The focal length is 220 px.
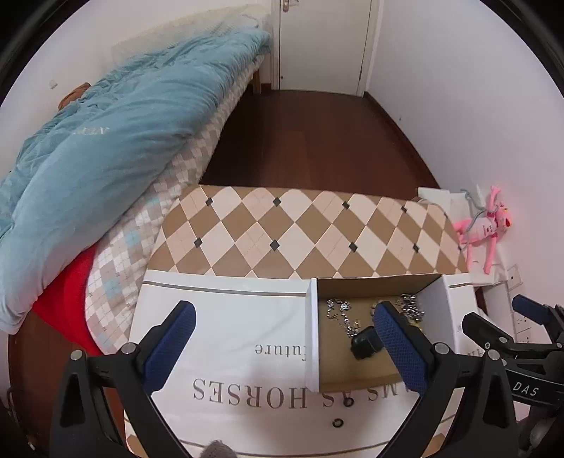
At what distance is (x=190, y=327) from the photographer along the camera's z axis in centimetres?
9.8

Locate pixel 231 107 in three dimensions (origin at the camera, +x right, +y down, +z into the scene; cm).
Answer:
(-20.3, -51.5, 71.4)

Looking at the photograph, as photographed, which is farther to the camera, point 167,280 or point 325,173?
point 325,173

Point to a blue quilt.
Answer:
(99,141)

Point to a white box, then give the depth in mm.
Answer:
(226, 317), 262 mm

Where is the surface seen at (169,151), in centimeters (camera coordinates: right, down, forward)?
(-22.5, -17.4, 35.9)

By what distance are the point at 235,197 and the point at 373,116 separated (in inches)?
67.69

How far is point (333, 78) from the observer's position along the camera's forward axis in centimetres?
162.5

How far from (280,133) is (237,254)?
1193 millimetres

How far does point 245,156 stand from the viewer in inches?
44.69

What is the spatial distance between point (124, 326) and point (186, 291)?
0.121m

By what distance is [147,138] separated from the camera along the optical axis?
295mm

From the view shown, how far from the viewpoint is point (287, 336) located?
253mm

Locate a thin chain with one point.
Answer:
(342, 308)

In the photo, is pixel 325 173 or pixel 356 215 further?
pixel 325 173

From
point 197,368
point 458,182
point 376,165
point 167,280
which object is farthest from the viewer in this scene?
point 376,165

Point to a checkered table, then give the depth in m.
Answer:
(300,233), 0.334 m

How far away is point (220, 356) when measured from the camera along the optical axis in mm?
234

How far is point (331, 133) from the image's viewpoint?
1298mm

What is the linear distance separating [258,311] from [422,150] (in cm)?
137.9

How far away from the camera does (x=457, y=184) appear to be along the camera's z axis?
2.634 feet
